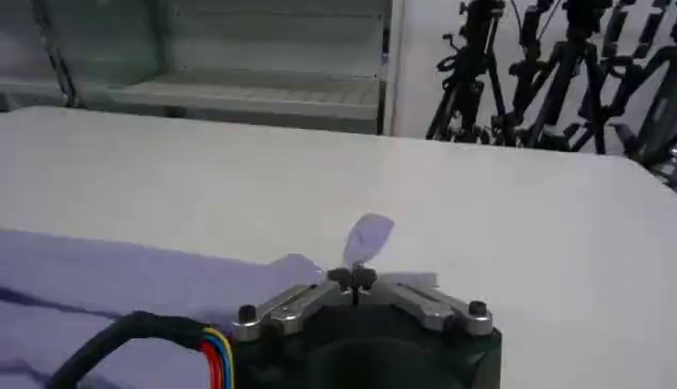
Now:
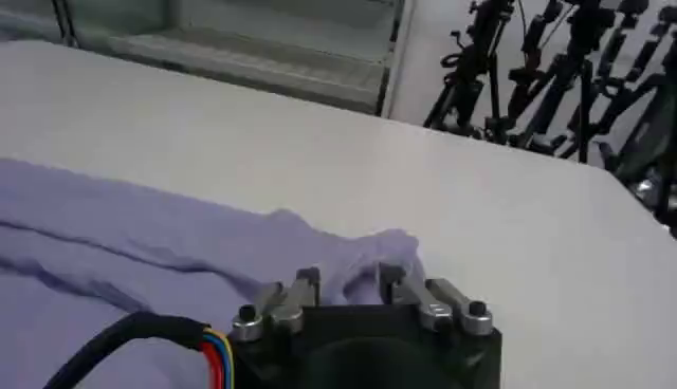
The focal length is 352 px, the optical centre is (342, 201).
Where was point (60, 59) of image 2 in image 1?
[60, 121]
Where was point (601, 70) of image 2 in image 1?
[606, 51]
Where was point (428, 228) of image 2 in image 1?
[446, 253]
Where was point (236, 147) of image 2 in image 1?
[235, 189]
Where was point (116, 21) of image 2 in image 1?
[115, 74]
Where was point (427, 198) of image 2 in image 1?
[441, 217]
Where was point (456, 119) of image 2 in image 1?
[461, 122]
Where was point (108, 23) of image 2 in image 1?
[107, 77]
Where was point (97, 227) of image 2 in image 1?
[94, 300]
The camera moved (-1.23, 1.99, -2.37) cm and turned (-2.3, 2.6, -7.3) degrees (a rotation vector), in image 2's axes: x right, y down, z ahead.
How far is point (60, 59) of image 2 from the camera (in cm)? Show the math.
In image 1: (60, 121)
Lens distortion: small
Corrected for the turn = (60, 121) rotated by (2.3, -2.6, 7.3) degrees = (43, 64)
Disparity in x = 43 − 60 = -17 px
Pixels from centre = 43 − 342 = -299 px
Depth = (focal length × move right − pixels from centre × move ahead) ÷ disparity = (352 × (-1.23) − (-299) × (-2.37)) ÷ (-17) = (-432.96 − 708.63) ÷ (-17) = -1141.59 ÷ (-17) = 67.2 cm
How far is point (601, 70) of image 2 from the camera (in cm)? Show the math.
In image 1: (606, 51)
Lens distortion: small
Corrected for the turn = (606, 51) rotated by (2.3, -2.6, 7.3) degrees = (603, 73)
Disparity in y = 73 − 70 = 3 px, too small to triangulate
Estimated depth ≈ 106.7 cm
